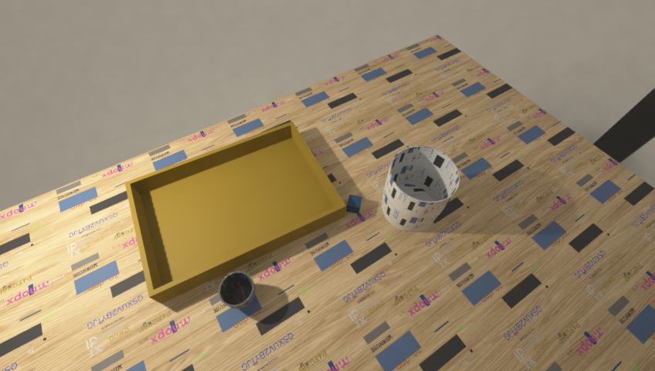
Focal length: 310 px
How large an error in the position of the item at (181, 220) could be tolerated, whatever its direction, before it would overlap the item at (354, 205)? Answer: about 7 millimeters
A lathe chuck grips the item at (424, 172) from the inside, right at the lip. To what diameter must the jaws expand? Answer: about 96 millimeters
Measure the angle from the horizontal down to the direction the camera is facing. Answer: about 57°
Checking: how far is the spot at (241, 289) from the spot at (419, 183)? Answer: about 338 millimeters
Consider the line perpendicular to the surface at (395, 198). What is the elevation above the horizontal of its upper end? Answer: about 1°
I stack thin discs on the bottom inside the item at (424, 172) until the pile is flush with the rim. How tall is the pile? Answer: about 98 millimeters
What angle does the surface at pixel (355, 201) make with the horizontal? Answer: about 0°
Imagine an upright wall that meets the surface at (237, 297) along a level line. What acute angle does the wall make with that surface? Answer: about 88°
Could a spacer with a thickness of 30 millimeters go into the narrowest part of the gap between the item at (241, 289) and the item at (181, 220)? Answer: no
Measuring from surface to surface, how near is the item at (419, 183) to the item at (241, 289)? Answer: about 228 millimeters
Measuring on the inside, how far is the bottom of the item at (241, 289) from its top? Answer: about 38 millimeters
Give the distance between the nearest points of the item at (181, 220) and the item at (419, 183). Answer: about 63 millimeters
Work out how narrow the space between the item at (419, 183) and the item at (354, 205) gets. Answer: about 33 millimeters
